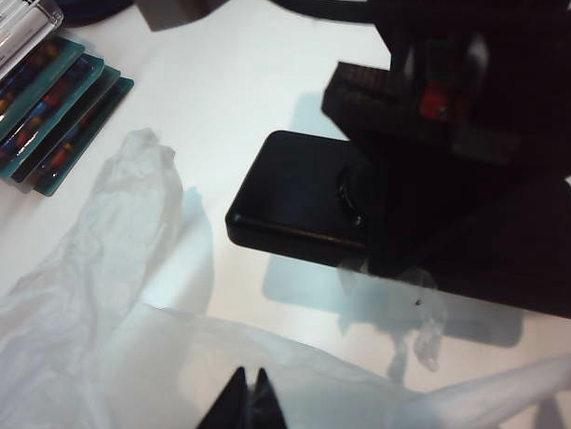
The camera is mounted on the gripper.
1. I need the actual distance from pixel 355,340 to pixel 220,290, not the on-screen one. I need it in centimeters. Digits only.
9.4
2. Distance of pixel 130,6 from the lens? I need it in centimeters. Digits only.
45.1
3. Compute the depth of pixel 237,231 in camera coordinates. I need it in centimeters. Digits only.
16.8
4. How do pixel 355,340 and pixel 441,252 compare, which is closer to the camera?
pixel 441,252
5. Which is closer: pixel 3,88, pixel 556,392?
pixel 556,392
